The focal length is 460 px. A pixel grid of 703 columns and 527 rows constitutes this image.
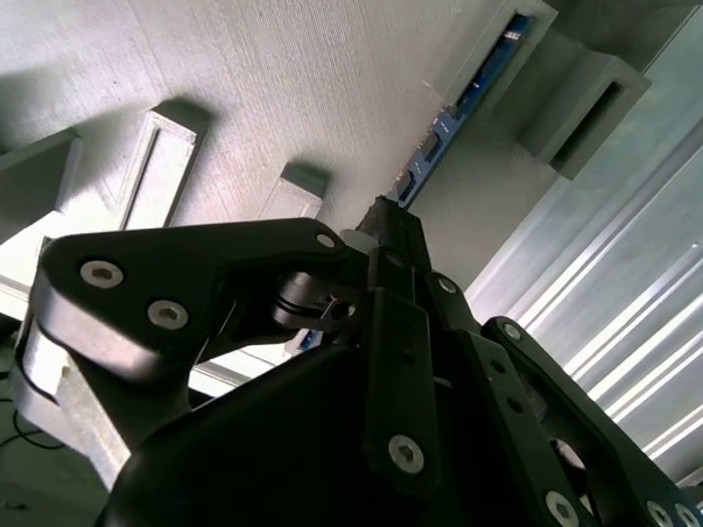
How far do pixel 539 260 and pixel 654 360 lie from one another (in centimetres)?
8.8

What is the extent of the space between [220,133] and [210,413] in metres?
0.121

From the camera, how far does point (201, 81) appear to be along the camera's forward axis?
0.155 m

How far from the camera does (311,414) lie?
2.93 inches

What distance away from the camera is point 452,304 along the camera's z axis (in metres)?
0.122

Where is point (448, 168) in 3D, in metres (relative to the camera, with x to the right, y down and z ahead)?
(0.036, -0.035, 0.170)

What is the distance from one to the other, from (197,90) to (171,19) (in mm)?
22

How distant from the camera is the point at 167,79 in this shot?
0.155 meters

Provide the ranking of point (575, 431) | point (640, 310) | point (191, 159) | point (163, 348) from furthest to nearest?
point (640, 310) > point (191, 159) > point (575, 431) > point (163, 348)

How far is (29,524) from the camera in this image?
5.082 feet

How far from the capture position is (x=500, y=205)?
0.177 metres

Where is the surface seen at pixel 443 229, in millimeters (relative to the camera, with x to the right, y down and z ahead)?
(36, -14, 182)

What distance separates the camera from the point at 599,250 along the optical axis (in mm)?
191

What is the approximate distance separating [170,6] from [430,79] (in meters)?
0.086

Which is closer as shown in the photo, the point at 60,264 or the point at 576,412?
the point at 60,264

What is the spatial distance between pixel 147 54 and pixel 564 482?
165 millimetres

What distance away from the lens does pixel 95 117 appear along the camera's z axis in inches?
6.38

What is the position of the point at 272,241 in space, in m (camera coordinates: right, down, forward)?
(-0.018, -0.005, 0.105)

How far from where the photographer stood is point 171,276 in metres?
0.083

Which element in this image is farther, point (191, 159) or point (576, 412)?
point (191, 159)

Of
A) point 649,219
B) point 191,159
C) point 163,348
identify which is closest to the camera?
point 163,348
